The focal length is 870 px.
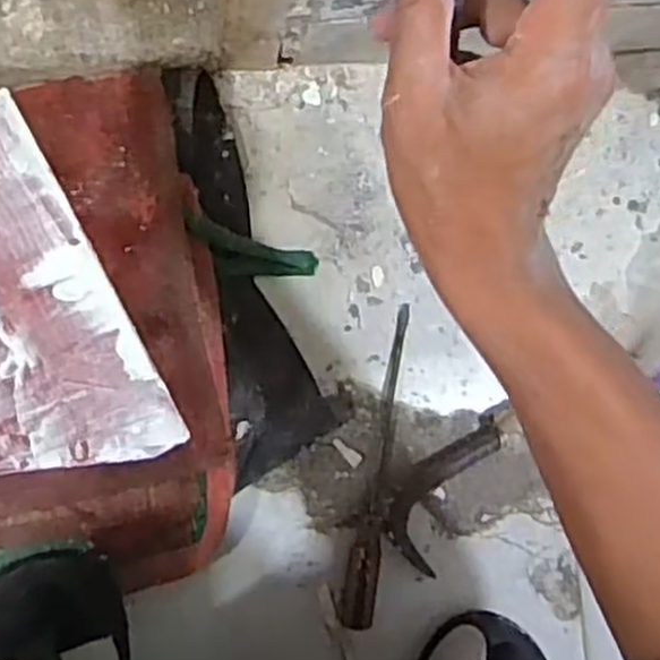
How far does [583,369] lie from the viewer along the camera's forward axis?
33.1cm

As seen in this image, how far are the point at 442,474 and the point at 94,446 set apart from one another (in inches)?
11.40

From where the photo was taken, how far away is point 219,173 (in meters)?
0.59

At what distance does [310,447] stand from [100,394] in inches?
9.82

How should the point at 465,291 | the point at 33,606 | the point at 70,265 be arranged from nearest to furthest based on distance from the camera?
the point at 465,291 < the point at 70,265 < the point at 33,606

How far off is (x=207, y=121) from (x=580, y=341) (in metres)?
0.34

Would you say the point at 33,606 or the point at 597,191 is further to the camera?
the point at 597,191

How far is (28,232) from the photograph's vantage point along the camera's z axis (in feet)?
1.24

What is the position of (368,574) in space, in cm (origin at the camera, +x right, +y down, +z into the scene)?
(2.6, 16.5, 58.2)

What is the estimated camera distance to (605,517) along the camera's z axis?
337mm

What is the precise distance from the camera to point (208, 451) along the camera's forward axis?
56.0 centimetres

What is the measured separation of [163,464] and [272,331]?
0.11 m

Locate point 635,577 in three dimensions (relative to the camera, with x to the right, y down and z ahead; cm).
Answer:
(12.0, 9.7, 33.9)

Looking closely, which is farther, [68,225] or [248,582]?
[248,582]

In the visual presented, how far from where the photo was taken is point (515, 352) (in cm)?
33.1

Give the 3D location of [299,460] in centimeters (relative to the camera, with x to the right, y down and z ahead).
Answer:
(-2.1, 9.0, 59.7)

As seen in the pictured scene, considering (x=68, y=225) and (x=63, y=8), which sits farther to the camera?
(x=63, y=8)

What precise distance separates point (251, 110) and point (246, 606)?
0.34 m

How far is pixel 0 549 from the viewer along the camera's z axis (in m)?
0.55

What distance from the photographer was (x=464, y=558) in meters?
0.61

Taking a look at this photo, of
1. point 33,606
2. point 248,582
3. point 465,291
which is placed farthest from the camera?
point 248,582

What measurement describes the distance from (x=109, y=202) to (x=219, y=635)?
0.30 meters

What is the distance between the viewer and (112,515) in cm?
56.0
